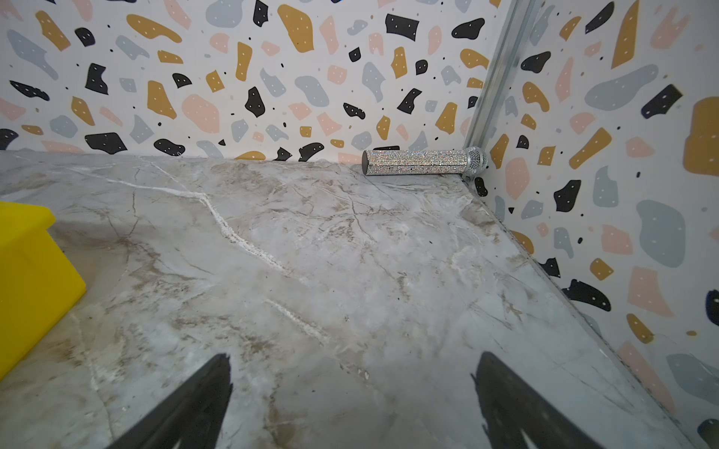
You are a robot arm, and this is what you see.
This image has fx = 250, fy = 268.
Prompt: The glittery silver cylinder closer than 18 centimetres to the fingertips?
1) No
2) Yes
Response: 1

